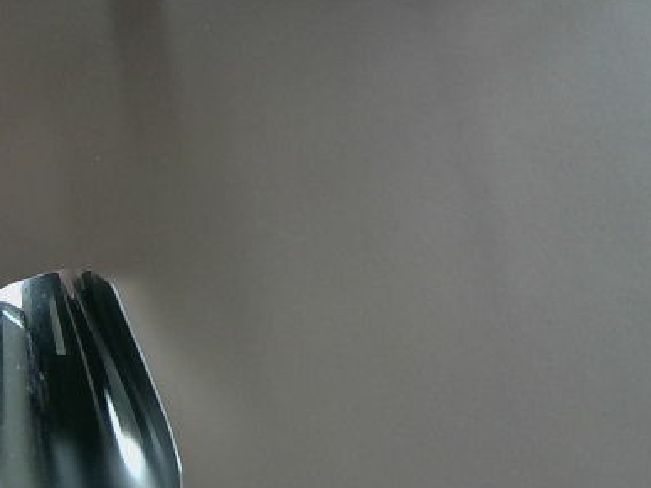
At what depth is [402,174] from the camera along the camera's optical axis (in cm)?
37.1

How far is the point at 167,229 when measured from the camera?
36.4 cm

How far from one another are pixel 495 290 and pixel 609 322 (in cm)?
5.5

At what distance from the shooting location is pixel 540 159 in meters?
0.375

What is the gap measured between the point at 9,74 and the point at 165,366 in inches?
6.21

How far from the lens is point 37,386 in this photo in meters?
0.341

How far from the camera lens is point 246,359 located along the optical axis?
0.364 metres

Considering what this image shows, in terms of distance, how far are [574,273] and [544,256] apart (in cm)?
1.6

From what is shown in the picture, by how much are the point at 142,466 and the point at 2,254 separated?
0.119 meters

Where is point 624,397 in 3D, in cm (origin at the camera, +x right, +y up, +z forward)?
(13.9, -7.1, 37.3)

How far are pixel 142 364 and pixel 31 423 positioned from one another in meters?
0.054

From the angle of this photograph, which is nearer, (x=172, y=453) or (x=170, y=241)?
(x=172, y=453)

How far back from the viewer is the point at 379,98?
0.372m

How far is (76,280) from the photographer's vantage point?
0.354m

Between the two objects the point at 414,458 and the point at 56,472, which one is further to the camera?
the point at 414,458

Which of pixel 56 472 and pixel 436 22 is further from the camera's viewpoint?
pixel 436 22

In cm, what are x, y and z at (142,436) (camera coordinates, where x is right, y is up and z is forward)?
(-8.0, -8.4, 33.7)

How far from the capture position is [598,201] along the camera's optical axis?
37.6cm

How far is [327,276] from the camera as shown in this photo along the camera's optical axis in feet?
1.206

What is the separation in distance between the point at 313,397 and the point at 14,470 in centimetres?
13.5

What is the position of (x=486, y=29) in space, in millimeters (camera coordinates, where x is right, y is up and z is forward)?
(78, 103, 376)
